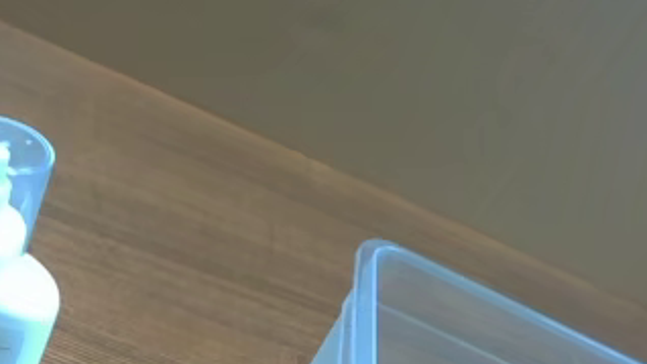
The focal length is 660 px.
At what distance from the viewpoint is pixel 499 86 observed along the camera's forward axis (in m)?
0.612

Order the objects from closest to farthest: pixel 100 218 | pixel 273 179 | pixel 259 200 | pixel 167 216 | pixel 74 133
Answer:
pixel 100 218 → pixel 167 216 → pixel 74 133 → pixel 259 200 → pixel 273 179

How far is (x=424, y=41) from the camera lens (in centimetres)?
58.9

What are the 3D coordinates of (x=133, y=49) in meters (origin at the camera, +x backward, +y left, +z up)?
(-0.582, 0.171, 0.118)

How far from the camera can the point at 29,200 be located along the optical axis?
0.629 ft

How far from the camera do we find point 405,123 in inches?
24.67

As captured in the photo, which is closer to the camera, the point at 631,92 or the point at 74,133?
the point at 74,133

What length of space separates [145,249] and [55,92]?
7.27 inches

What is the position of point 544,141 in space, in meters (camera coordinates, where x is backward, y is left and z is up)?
(-0.640, -0.206, 0.038)

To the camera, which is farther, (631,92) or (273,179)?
(631,92)

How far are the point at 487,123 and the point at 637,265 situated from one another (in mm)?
243

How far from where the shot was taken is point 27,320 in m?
0.195

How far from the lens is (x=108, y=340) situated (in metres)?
0.324

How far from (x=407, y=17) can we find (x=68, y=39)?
0.982 feet

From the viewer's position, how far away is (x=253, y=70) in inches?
23.43

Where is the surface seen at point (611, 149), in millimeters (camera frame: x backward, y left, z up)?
(-648, -271, 30)

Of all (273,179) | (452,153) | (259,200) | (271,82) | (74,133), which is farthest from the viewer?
(452,153)

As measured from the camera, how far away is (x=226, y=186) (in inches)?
20.31

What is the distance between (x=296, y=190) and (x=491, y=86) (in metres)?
0.203

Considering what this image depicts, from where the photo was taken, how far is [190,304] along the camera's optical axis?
378 mm

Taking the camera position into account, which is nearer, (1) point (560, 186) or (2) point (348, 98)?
(2) point (348, 98)

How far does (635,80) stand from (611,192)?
0.116m

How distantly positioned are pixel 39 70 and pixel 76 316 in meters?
0.277
